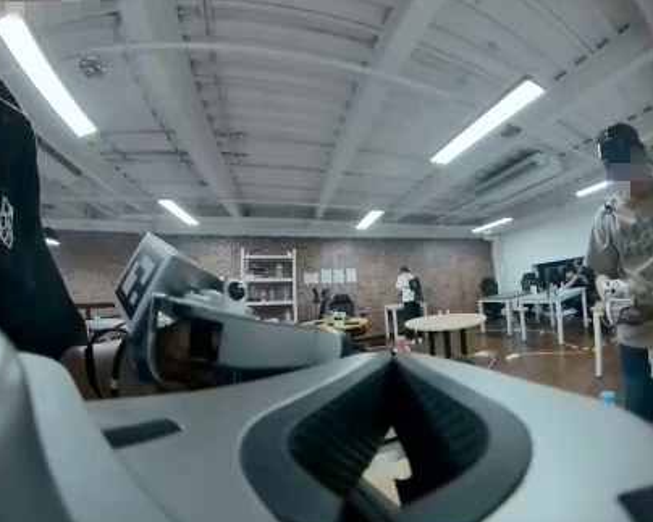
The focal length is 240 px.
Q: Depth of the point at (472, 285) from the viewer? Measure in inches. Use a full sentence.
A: The distance from the camera to the point at (472, 285) is 192.0 in.
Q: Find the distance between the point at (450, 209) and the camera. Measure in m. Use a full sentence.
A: Looking through the camera, the point at (450, 209) is about 4.445 m away.
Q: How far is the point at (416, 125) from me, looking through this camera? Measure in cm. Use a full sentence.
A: The camera sees the point at (416, 125) at a depth of 245.7 cm.
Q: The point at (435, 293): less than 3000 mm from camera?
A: no
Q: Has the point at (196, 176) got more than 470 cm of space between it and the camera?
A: no
